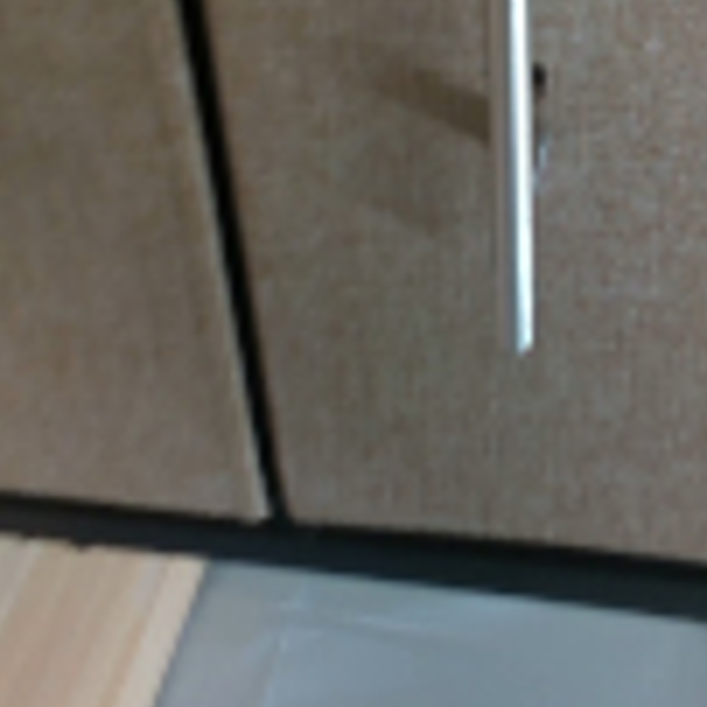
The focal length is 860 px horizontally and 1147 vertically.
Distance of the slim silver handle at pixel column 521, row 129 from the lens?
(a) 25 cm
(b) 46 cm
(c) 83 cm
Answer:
(a) 25 cm
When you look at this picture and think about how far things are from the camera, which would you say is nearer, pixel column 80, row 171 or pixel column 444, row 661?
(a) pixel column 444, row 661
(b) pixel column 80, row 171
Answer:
(b) pixel column 80, row 171
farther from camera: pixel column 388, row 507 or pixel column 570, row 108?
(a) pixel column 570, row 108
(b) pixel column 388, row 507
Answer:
(b) pixel column 388, row 507
